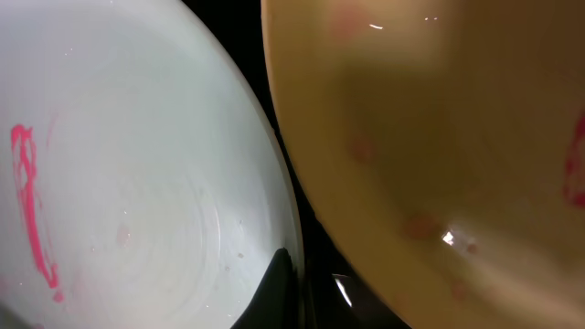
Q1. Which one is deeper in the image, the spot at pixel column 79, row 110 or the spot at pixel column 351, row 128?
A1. the spot at pixel column 79, row 110

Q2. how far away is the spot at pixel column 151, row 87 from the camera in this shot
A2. around 99 mm

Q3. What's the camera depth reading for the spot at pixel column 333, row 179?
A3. around 84 mm

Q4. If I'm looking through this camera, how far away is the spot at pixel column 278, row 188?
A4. around 94 mm

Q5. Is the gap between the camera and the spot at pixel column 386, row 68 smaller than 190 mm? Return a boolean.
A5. true

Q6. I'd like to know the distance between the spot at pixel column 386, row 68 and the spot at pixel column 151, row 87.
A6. around 75 mm

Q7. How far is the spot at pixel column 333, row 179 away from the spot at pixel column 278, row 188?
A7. around 19 mm

